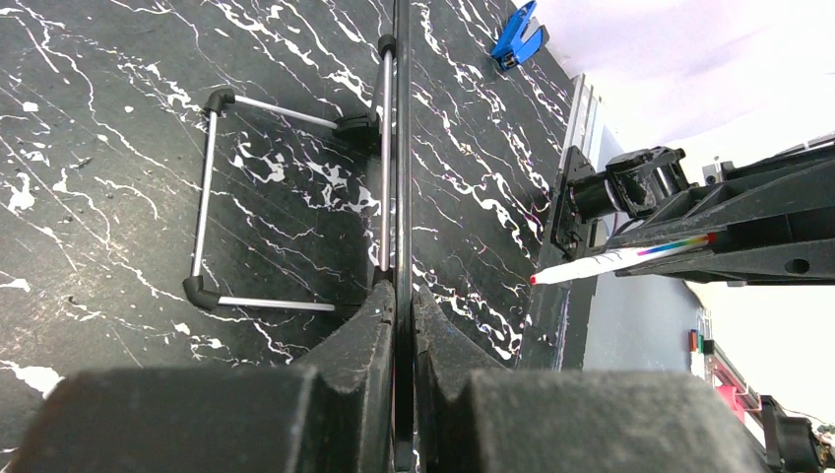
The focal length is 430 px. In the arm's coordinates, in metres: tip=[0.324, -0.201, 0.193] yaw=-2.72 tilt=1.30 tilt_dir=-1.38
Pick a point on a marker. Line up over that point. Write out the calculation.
Marker: pixel (621, 258)
Going straight down, the gripper lands at: (227, 336)
Offset right in the picture ~ 0.136 m
Offset up in the picture ~ 0.035 m
Picture right, in the arm's axes = (cos(yaw), sin(yaw)) = (cos(-2.72), sin(-2.72)) = (-0.912, -0.409)
Picture up, in the arm's axes = (-sin(yaw), cos(yaw)) = (0.409, -0.912)
Move = offset right * picture right + offset up * picture up = 0.136 * (-0.912, -0.409) + 0.035 * (0.409, -0.912) = (-0.110, -0.088) m
Target = tip + move = (0.324, -0.201) + (-0.110, -0.088) = (0.214, -0.289) m
Distance to move = sqrt((-0.110)**2 + (-0.088)**2) = 0.141 m
Lined up to begin with (within 0.02 m)? 0.141 >= 0.02, so no
